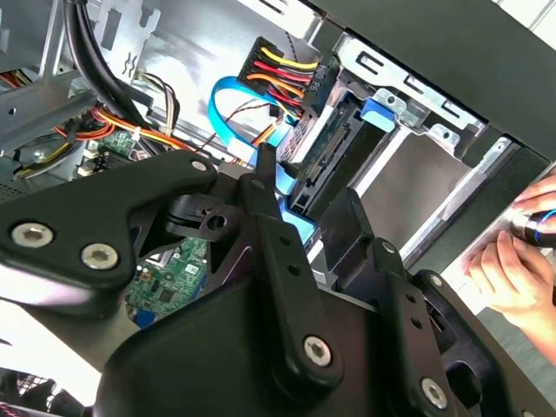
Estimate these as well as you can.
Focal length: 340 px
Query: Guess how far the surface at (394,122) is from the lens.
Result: It's about 16 cm away.
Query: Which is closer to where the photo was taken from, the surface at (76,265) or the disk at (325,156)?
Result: The surface at (76,265).
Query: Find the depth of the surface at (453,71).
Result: Around 14 cm.
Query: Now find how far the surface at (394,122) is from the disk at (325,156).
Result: Best guess: 4 cm.
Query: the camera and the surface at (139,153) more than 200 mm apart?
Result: yes
